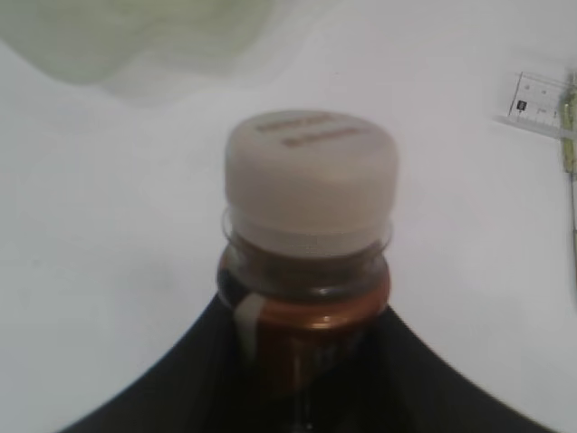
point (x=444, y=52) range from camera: 25.6 centimetres
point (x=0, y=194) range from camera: 25.8 centimetres
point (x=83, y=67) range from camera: 25.1 centimetres
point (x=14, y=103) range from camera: 25.2 centimetres
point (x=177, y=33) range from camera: 24.9 centimetres
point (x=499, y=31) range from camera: 25.6 centimetres
